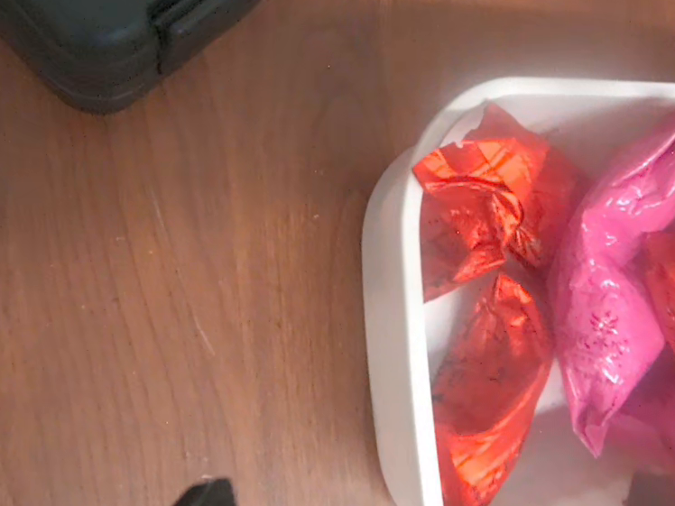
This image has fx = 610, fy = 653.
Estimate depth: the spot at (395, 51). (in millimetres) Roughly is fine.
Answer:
approximately 250mm
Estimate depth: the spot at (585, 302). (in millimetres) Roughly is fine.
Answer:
approximately 213mm
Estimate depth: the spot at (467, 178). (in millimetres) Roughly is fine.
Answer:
approximately 178mm
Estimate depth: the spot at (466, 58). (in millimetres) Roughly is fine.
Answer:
approximately 261mm
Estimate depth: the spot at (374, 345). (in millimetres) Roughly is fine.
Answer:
approximately 222mm
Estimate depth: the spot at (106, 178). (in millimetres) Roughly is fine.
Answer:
approximately 215mm
